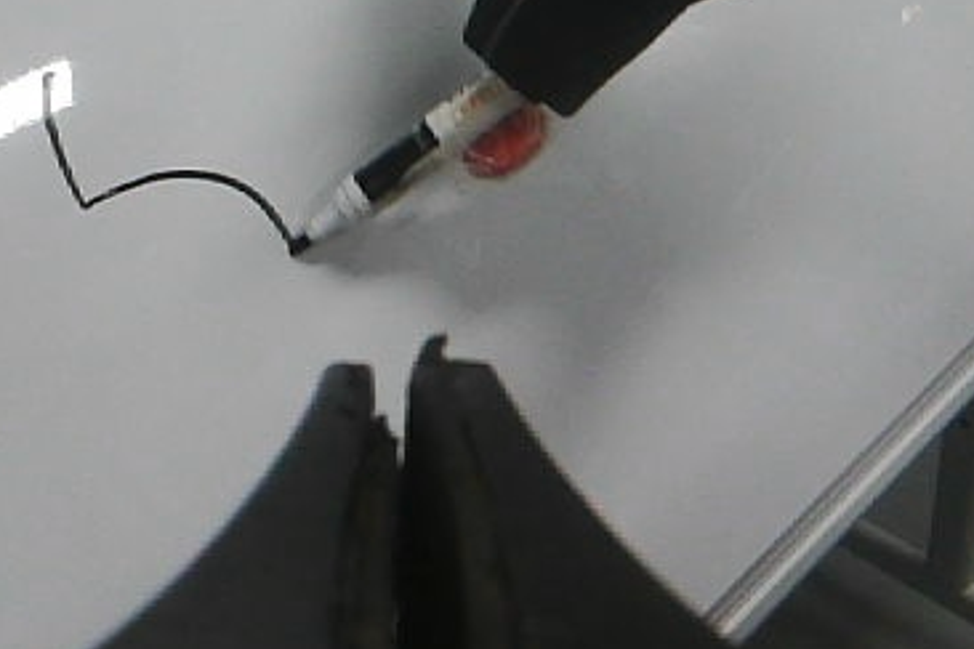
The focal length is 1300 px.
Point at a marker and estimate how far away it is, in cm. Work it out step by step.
Location: (485, 99)
Opposite edges: (291, 240), (506, 88)
Apparent size = sqrt((506 - 291)^2 + (240 - 88)^2) = 263 px
Real size: about 8.2 cm
Depth = focal length * real size / apparent size = 1300 * 8.2 / 263 = 40.5 cm
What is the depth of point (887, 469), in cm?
51.9
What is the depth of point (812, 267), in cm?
51.0
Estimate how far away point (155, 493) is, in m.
0.371
